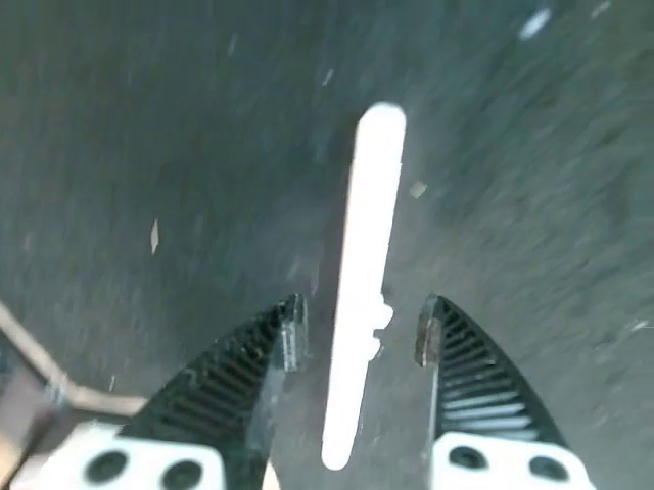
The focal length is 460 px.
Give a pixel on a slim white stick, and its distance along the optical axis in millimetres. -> [370, 194], 144 mm
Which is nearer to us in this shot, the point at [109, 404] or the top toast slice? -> Not in frame.
